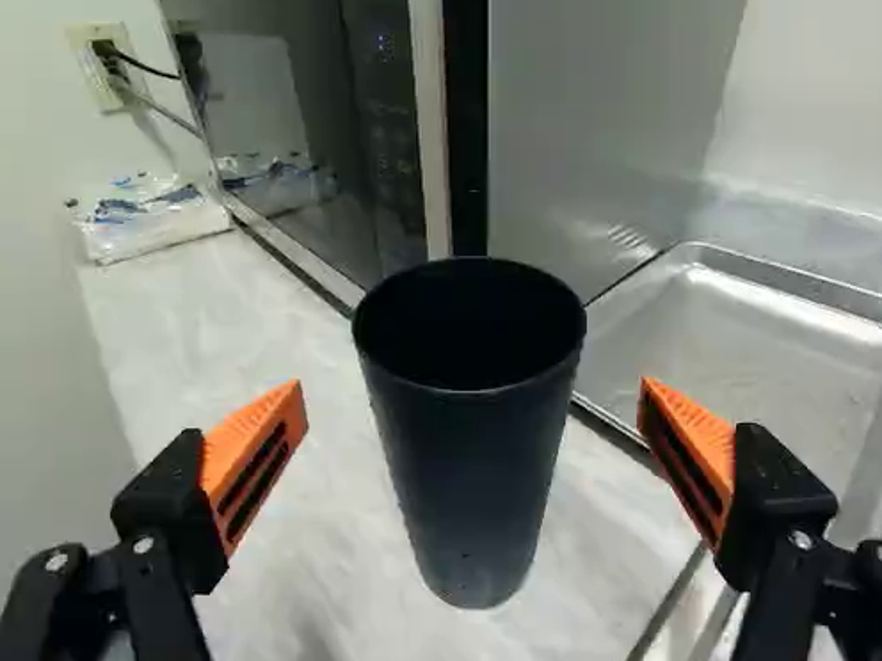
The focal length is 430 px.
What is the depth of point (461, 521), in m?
0.175
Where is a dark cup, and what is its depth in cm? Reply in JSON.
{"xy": [470, 343], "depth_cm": 21.9}
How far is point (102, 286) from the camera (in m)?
0.510
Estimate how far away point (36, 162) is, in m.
0.569
